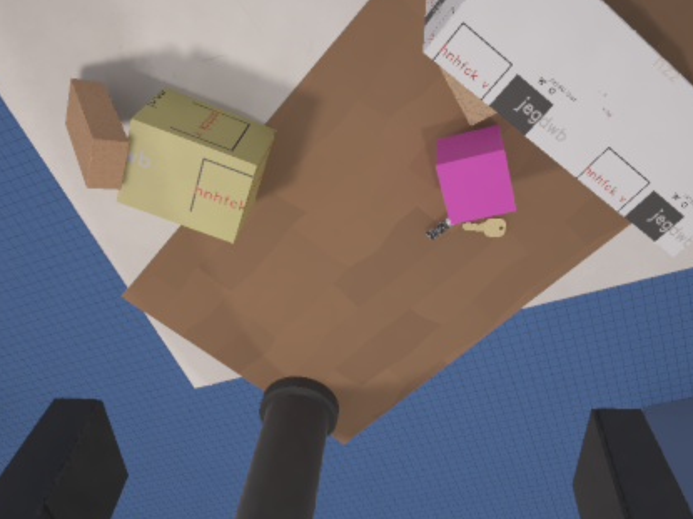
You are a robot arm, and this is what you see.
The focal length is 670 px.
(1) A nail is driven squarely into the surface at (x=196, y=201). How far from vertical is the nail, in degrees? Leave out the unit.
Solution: 0
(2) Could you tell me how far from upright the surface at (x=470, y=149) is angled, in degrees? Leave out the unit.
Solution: 1
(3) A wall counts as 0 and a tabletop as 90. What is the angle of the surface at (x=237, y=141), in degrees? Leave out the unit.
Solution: 0
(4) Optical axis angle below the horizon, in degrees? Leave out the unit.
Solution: 58
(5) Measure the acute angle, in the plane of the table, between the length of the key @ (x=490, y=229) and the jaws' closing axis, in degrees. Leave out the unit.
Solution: 2
